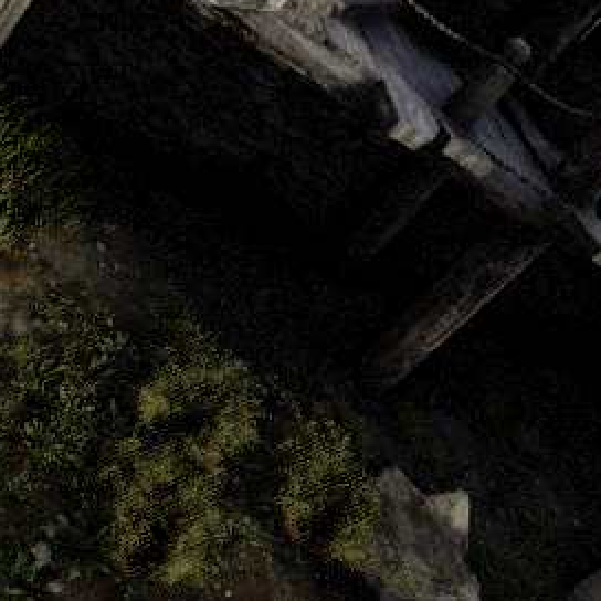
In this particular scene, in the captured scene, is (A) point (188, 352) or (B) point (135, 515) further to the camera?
(A) point (188, 352)

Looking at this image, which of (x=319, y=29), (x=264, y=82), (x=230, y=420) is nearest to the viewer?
(x=319, y=29)

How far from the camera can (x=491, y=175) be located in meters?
5.12

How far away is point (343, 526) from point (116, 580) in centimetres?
184

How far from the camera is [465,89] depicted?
205 inches

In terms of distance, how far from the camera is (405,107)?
15.3ft

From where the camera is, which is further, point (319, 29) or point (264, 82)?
point (264, 82)

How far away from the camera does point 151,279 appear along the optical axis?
6.34 metres

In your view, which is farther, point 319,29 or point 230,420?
point 230,420

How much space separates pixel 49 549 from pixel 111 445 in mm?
787

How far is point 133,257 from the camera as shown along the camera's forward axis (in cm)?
637

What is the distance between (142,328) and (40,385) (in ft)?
3.81

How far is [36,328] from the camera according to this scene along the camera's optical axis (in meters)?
5.15

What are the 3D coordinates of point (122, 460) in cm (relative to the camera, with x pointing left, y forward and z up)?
(119, 486, -102)

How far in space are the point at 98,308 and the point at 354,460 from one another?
8.09ft

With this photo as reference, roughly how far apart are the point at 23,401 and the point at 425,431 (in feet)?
12.6

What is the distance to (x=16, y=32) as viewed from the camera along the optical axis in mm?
6273

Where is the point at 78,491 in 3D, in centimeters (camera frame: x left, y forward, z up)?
(135, 443, -111)

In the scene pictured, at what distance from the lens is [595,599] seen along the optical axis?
22.5ft

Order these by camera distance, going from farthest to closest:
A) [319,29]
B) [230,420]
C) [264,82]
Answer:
[264,82] → [230,420] → [319,29]

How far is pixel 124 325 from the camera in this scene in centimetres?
576

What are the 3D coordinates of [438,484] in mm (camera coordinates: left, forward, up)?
(-1217, 6744, -1588)

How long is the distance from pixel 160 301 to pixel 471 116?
306cm
